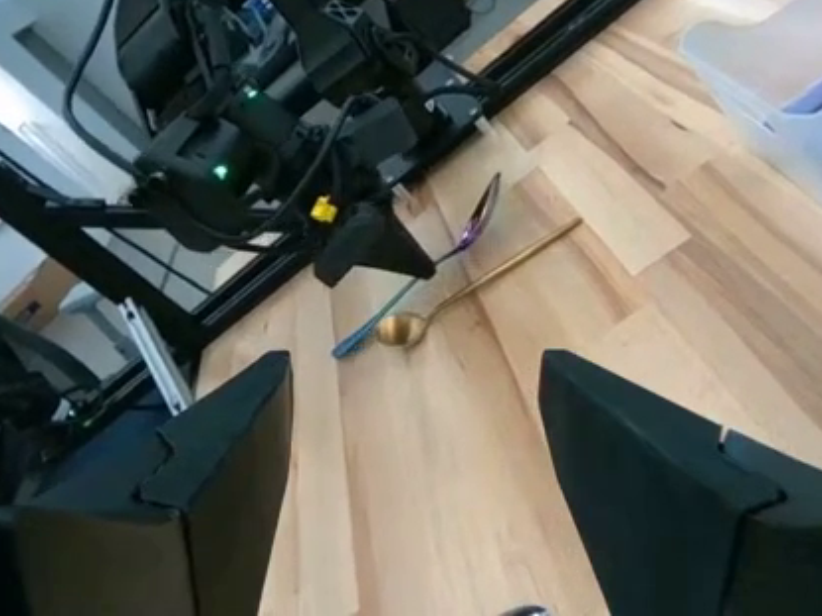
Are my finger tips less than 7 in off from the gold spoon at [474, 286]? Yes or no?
no
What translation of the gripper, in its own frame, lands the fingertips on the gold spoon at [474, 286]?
right by 2.9 in, then down by 5.3 in, then forward by 14.2 in
